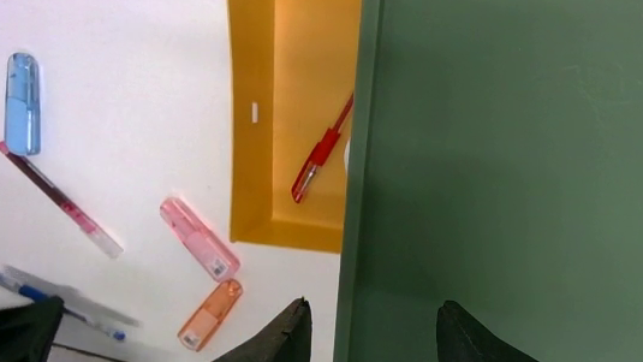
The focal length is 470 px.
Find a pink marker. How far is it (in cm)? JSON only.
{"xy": [218, 259], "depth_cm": 41.0}
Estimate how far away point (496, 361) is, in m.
0.093
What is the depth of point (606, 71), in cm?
13.2
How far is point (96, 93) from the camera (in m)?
0.392
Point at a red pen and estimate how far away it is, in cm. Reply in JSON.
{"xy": [321, 150], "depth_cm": 36.8}
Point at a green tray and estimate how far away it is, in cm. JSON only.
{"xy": [554, 156], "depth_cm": 14.1}
